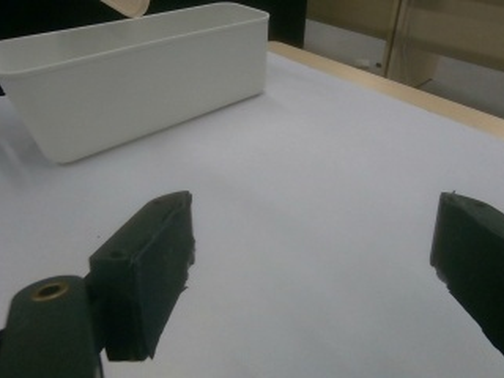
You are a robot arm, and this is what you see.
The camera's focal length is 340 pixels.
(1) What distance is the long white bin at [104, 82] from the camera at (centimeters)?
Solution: About 30.0 centimetres.
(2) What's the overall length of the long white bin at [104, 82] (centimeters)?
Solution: About 25.1 centimetres.
